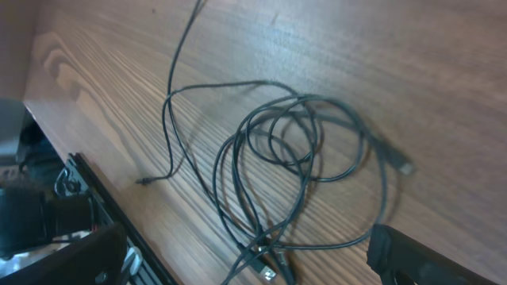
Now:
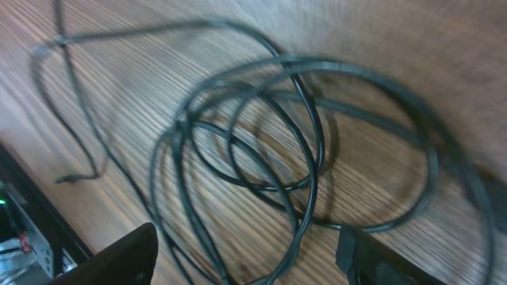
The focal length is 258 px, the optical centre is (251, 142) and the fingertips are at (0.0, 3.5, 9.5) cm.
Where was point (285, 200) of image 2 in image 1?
[298, 169]
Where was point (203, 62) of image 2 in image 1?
[257, 100]
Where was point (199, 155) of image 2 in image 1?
[251, 148]
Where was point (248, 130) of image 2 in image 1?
[279, 134]
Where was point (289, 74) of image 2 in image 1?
[300, 101]
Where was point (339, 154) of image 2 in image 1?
[324, 141]
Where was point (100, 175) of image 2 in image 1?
[172, 174]
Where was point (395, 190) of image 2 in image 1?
[350, 156]
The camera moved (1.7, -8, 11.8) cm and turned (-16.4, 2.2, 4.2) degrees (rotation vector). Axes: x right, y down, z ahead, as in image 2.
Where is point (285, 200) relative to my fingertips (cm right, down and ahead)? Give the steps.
Match in image 1: (298, 169)
Lens distortion: small
Without the rotation = (298, 169) rotated by (16.4, -2.2, -4.2) degrees = (287, 91)
Parallax in y = 91 − 200 = -109 px
Pixels from centre = 91 − 142 = -51 px
Depth = (focal length × move down − pixels from centre × move ahead) / parallax = (258 × (-8) − (-51) × 11.8) / (-109) = (-2064 − (-601.8)) / (-109) = -1462.2 / (-109) = 13.4 cm
Right of the camera = (x − centre x) × depth / focal length = (285 − 251) × 13.4 / 258 = 1.8 cm
Down from the camera = (y − centre y) × depth / focal length = (200 − 142) × 13.4 / 258 = 3.0 cm
From the fingertips = (right, down, depth) − fingertips = (1.8, 3.0, 13.4) − (0.0, 3.5, 9.5) = (1.8, -0.5, 3.9) cm
Would closing now pinch that exact spot? no
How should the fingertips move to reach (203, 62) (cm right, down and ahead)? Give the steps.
Match in image 1: (257, 100)
Lens distortion: small
Without the rotation = (257, 100) rotated by (16.4, -2.2, -4.2) degrees = (241, 18)
Parallax in y = 18 − 62 = -44 px
Pixels from centre = 18 − 142 = -124 px
Depth = (focal length × move down − pixels from centre × move ahead) / parallax = (258 × (-8) − (-124) × 11.8) / (-44) = (-2064 − (-1463.2)) / (-44) = -600.8 / (-44) = 13.7 cm
Right of the camera = (x − centre x) × depth / focal length = (203 − 251) × 13.7 / 258 = -2.5 cm
Down from the camera = (y − centre y) × depth / focal length = (62 − 142) × 13.7 / 258 = -4.2 cm
From the fingertips = (right, down, depth) − fingertips = (-2.5, -4.2, 13.7) − (0.0, 3.5, 9.5) = (-2.5, -7.7, 4.2) cm
Would closing now pinch that exact spot? no
